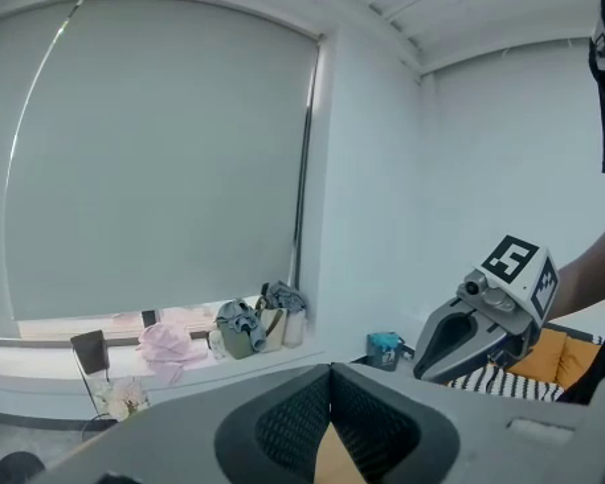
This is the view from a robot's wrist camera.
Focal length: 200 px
Tell me by how much the spot at (x=385, y=110) is farther from the camera than the spot at (x=184, y=236).
A: 11.3 inches
B: 7.4 inches
Answer: A: 11.3 inches
Distance of the spot at (x=434, y=368) from the lens?
A: 6.0 inches
B: 1.4 inches
C: 2.9 inches
Answer: A: 6.0 inches
Nearer to camera: the spot at (x=377, y=238), or the spot at (x=180, y=114)?
A: the spot at (x=180, y=114)
B: the spot at (x=377, y=238)
Answer: A: the spot at (x=180, y=114)
Which is farther from the spot the photo was taken from, the spot at (x=462, y=319) or the spot at (x=286, y=176)?
A: the spot at (x=286, y=176)
B: the spot at (x=462, y=319)
Answer: A: the spot at (x=286, y=176)
Taking depth into account, what's the distance between the spot at (x=385, y=110) and the spot at (x=434, y=368)?
A: 145.9 inches
B: 67.6 inches
C: 315.1 inches
Answer: B: 67.6 inches
